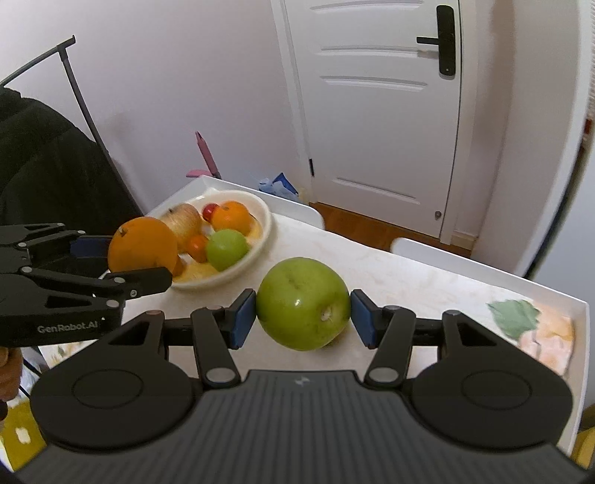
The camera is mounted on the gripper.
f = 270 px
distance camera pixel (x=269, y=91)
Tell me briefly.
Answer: About 1.179m.
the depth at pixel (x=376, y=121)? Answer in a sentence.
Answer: That's 1.133m.
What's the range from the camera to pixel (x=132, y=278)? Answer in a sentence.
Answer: It's roughly 0.150m from the lens.
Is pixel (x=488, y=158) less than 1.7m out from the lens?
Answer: yes
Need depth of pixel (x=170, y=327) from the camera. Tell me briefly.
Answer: About 0.085m.
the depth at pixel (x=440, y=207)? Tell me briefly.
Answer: 1.207m or so.
